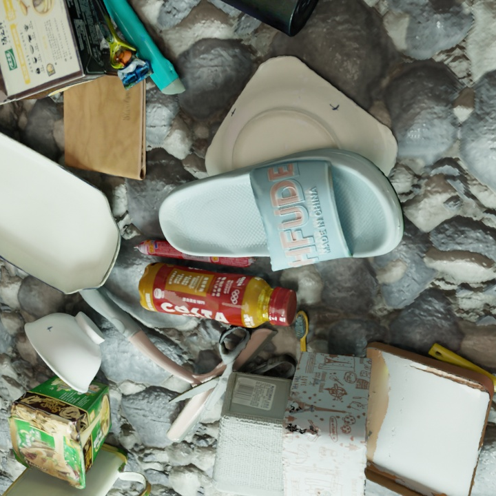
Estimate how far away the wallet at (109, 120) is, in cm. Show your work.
Edge pixels: (108, 74), (109, 174)
True size ~ 11.2 cm
Apparent size = sqrt((109 - 108)**2 + (174 - 74)**2) = 100 px
Focal length ~ 630 px
Distance from the camera = focal length * true size / apparent size = 630 * 11.2 / 100 = 70.6 cm
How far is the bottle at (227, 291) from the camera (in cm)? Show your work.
Edge pixels: (138, 285), (296, 308)
True size ~ 17.9 cm
Apparent size = sqrt((296 - 138)**2 + (308 - 285)**2) = 160 px
Distance from the camera = focal length * true size / apparent size = 630 * 17.9 / 160 = 70.5 cm
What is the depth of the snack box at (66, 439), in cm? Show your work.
Edge pixels: (59, 378), (59, 478)
True size ~ 13.9 cm
Apparent size = 478 - 378 = 100 px
Distance from the camera = focal length * true size / apparent size = 630 * 13.9 / 100 = 87.6 cm
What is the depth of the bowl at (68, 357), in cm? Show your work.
Edge pixels: (26, 323), (86, 392)
True size ~ 11.9 cm
Apparent size = sqrt((86 - 26)**2 + (392 - 323)**2) = 91 px
Distance from the camera = focal length * true size / apparent size = 630 * 11.9 / 91 = 82.4 cm
